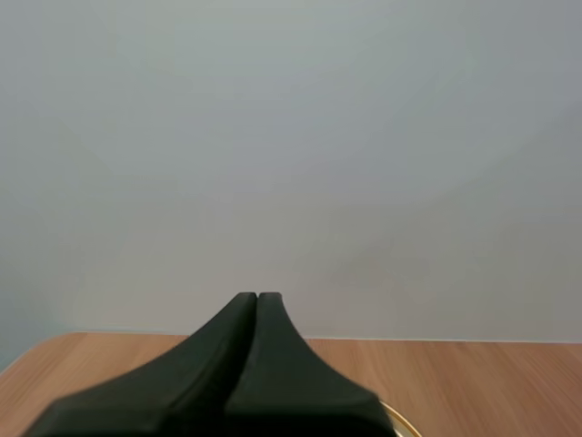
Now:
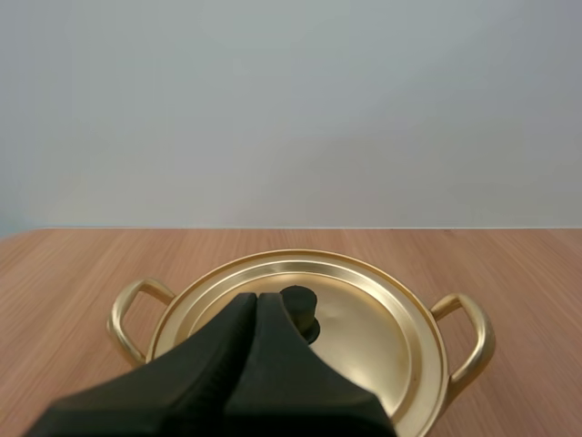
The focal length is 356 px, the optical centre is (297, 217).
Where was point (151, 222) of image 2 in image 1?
[176, 330]
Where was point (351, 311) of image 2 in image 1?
out of view
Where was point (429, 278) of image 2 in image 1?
[444, 401]
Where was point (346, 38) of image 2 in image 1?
[359, 178]
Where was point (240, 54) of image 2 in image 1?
[266, 190]
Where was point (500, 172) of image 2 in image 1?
[508, 290]
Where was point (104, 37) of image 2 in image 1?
[150, 177]
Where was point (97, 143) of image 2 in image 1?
[134, 260]
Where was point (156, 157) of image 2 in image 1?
[186, 273]
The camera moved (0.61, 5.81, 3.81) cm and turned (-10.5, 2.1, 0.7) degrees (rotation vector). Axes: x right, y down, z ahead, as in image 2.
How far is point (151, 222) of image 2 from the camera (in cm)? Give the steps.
Match in image 1: (176, 330)
Lens distortion: small
With the camera's turn undone = (176, 330) rotated by (10.5, -2.1, -0.7) degrees = (167, 264)
Shift in y = 264 - 222 = 42 px
Pixels from centre = 264 - 217 = 47 px
Depth = (focal length * move down - pixels from centre * move ahead) / shift = (356 * 5.81 - 47 * 3.81) / 42 = (2068.36 - 179.07) / 42 = 1889.29 / 42 = 45.0 cm
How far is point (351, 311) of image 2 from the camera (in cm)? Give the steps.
Match in image 1: out of view, so can't triangulate
Depth ~ 23.6 cm
